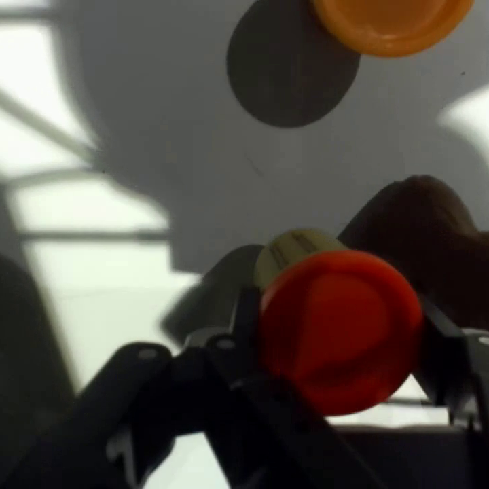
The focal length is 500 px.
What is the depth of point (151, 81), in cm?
20.1
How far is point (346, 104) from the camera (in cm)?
21.0
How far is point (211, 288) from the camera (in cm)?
23.7
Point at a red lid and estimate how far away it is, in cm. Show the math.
Position in the image: (340, 324)
Endpoints: (278, 276), (404, 379)
Span in the image = √((404 − 278)² + (379 − 276)²) = 163 px
Physical span ≈ 4.9 cm
Distance from the camera = focal length × physical span ÷ span in the image = 500 × 4.9 ÷ 163 = 15.0 cm
